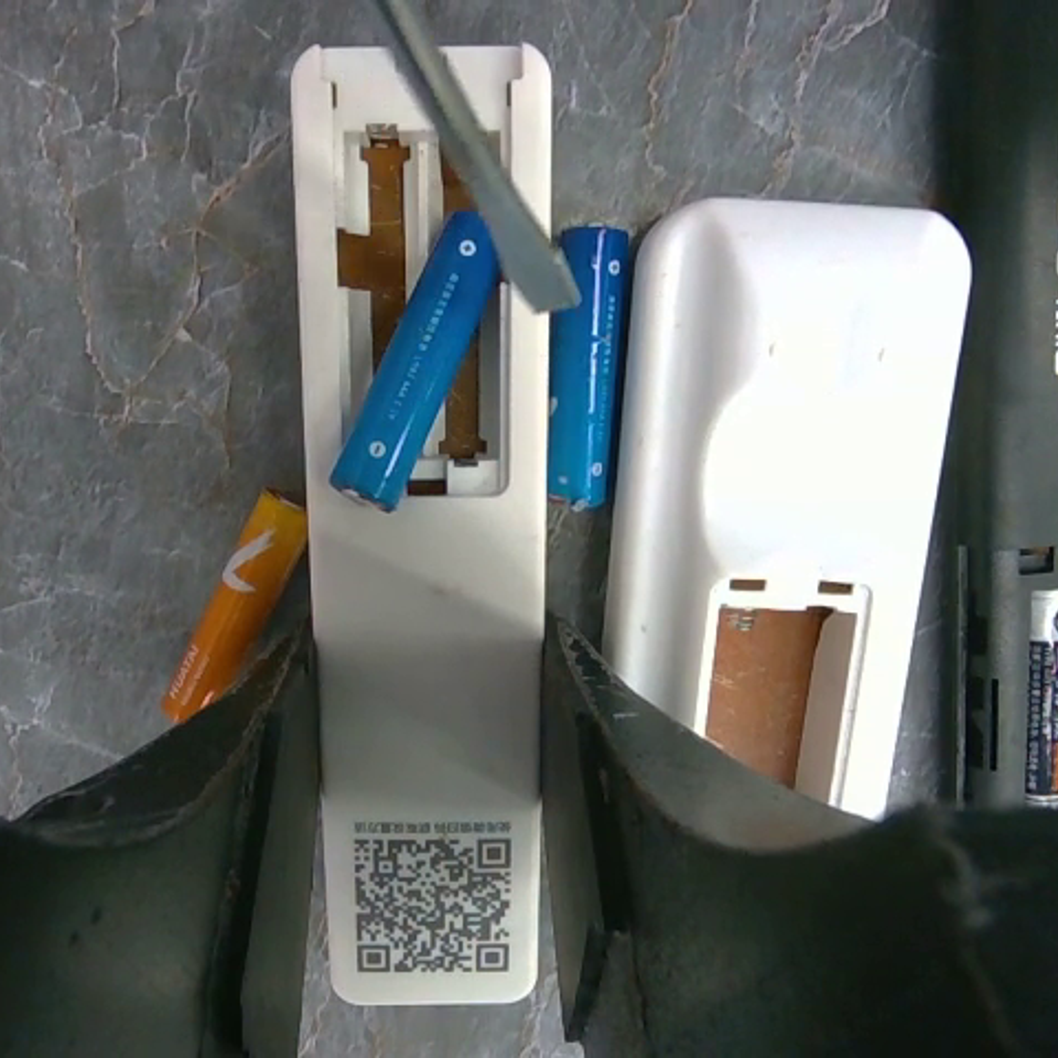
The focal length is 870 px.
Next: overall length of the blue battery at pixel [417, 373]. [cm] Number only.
4.1
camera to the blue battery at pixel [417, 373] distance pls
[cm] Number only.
11.8
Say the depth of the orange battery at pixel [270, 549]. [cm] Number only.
13.9
